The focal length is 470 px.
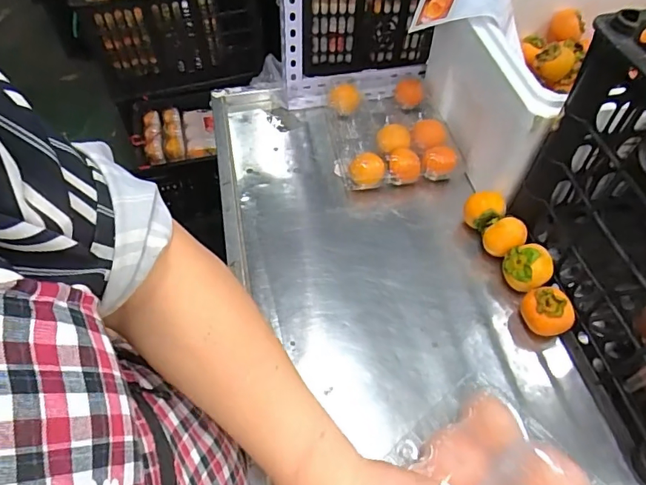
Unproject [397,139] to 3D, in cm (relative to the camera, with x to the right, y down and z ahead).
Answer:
(10.8, -14.8, 68.4)

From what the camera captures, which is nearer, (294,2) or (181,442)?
(181,442)

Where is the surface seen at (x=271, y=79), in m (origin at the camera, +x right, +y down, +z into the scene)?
(-0.086, -0.273, 0.791)

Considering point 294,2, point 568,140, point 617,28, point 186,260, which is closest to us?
point 186,260

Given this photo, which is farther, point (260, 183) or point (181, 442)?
point (260, 183)

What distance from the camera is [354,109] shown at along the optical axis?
2.470 feet

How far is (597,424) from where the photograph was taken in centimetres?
50.4

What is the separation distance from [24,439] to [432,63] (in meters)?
0.77

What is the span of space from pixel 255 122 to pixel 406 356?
0.45 m

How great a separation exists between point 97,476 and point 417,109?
71.9cm

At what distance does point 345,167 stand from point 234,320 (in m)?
0.42

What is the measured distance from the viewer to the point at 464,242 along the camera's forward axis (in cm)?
63.3

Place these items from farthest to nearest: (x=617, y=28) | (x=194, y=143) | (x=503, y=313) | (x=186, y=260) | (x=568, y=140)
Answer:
1. (x=194, y=143)
2. (x=503, y=313)
3. (x=568, y=140)
4. (x=617, y=28)
5. (x=186, y=260)

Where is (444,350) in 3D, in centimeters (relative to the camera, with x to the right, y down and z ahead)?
(13.8, 12.2, 53.9)

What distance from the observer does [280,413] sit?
335 mm

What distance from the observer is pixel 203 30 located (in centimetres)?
132.9

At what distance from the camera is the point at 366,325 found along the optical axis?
55.6 centimetres

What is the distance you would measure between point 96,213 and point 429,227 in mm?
474

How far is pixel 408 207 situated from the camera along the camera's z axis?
70.2 centimetres

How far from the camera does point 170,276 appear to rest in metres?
0.30

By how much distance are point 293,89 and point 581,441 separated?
62.5 centimetres

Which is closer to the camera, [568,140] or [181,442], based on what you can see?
[181,442]

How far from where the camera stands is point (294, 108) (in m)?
0.79
